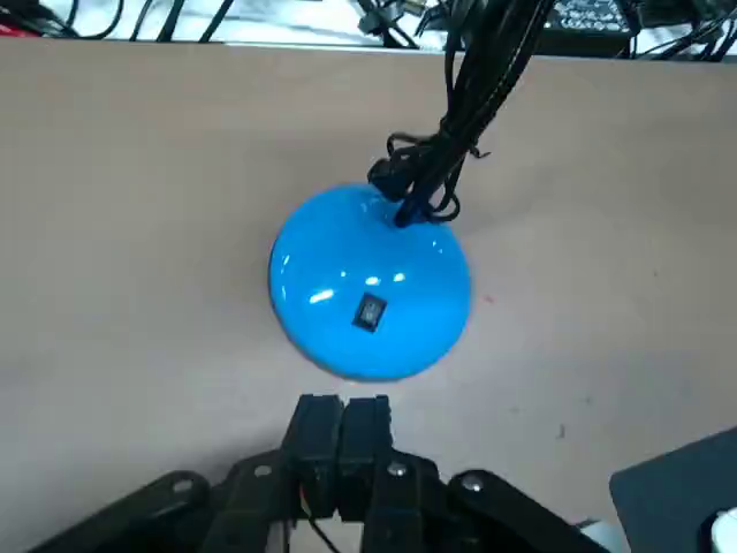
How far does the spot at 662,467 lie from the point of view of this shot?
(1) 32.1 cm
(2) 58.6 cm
(1) 32.1 cm
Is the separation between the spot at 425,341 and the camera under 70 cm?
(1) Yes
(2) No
(1) Yes
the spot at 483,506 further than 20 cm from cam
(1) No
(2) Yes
(1) No
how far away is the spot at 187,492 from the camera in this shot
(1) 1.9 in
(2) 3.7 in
(2) 3.7 in
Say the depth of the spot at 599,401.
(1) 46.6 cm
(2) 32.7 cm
(2) 32.7 cm
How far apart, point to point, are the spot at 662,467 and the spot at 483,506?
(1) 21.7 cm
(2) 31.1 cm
(2) 31.1 cm
